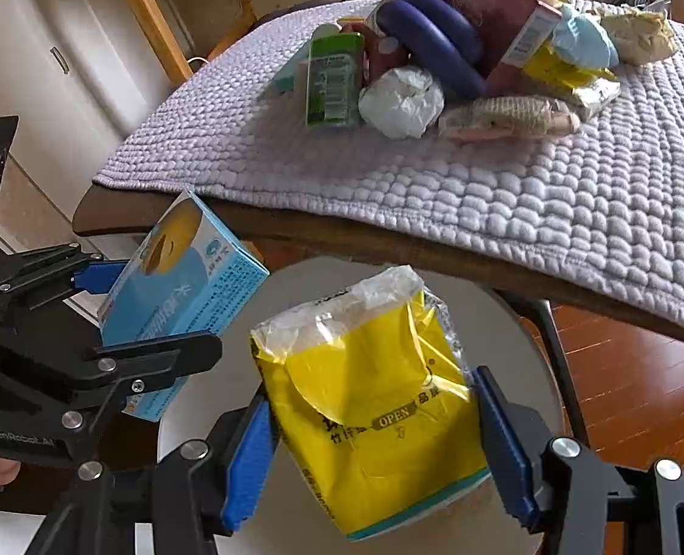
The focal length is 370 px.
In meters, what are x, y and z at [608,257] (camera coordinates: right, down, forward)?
(0.124, -0.010, 0.143)

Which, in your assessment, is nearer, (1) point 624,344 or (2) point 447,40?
(2) point 447,40

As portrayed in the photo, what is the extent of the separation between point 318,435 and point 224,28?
2801mm

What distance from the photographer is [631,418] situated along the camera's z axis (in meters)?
0.844

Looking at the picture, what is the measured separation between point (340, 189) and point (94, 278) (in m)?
0.149

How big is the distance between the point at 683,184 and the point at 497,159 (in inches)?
4.74

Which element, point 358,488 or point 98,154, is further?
point 98,154

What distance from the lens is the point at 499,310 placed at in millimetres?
259

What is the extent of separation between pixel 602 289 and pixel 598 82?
168mm

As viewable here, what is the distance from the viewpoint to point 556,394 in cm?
22.0

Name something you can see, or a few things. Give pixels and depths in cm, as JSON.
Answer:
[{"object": "yellow snack bag", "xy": [374, 395], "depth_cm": 9.6}]

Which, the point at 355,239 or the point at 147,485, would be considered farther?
the point at 355,239

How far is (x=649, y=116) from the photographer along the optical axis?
0.183m

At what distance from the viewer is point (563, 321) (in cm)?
109.1

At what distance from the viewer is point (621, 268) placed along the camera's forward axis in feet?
0.446

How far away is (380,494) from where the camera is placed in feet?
0.293

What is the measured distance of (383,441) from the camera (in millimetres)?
93

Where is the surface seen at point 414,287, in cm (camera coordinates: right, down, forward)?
(2.1, 0.3, 10.6)
